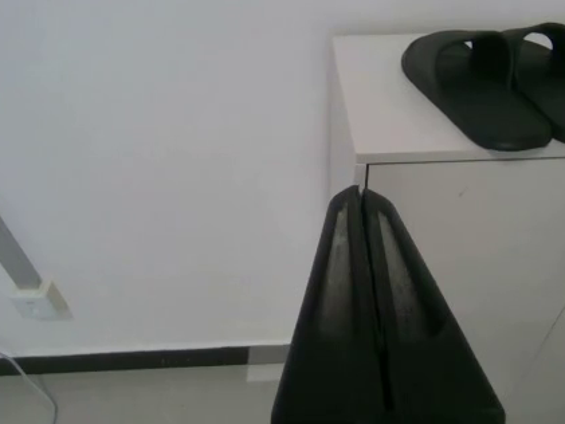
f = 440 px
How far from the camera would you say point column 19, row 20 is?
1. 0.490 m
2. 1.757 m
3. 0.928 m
1
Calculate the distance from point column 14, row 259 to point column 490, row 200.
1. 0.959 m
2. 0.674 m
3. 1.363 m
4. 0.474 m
2
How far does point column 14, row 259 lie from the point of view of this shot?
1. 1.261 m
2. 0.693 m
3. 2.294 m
2
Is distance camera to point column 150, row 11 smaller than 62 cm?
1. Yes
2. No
1
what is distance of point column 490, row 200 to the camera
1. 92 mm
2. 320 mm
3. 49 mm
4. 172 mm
2
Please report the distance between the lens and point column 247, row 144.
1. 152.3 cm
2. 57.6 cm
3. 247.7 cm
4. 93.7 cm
2
